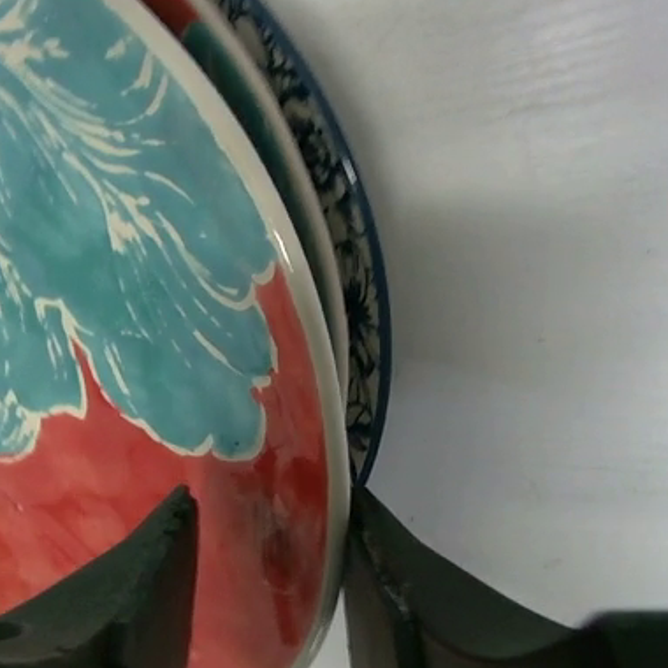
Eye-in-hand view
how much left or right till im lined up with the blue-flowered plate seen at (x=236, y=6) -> Left: 0.2 inches.
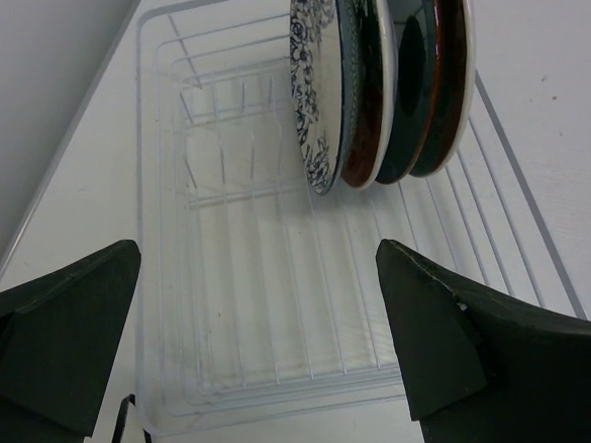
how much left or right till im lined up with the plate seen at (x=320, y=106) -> Right: 2.1 inches.
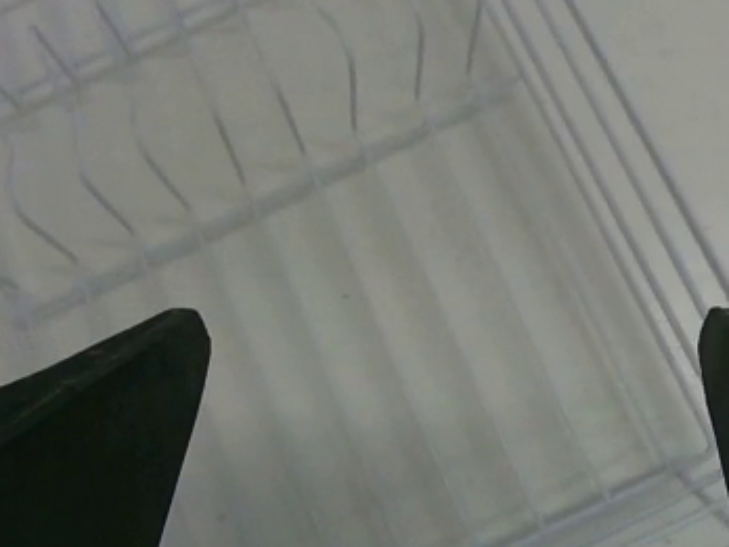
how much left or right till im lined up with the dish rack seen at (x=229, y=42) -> Left: 4.9 inches.
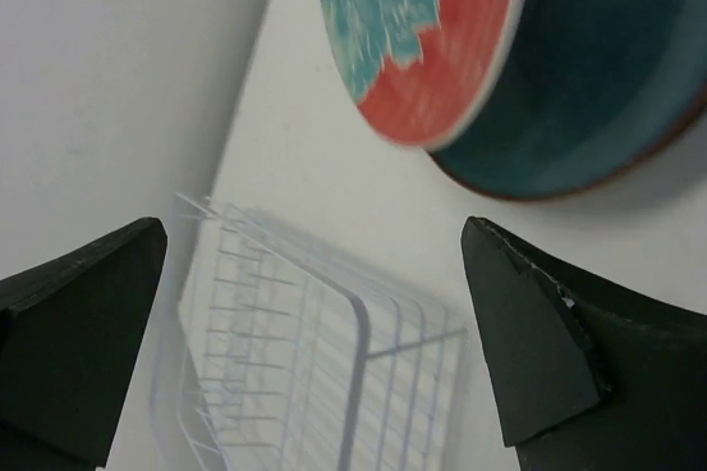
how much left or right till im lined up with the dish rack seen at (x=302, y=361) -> Left: 0.9 inches.
